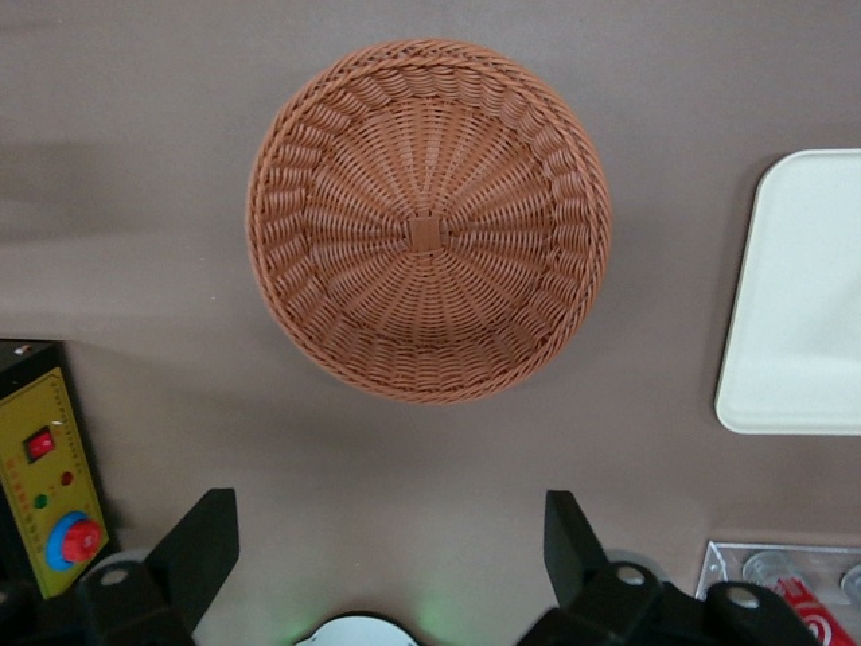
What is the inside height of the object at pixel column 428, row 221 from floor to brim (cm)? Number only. 5.2
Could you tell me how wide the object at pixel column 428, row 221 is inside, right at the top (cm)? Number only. 27.2
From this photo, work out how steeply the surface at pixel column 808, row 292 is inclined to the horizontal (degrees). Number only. 0
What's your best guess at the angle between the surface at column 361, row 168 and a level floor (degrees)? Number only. 3
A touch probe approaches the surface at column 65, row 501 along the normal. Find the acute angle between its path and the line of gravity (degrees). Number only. 90
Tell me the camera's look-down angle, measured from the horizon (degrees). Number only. 68
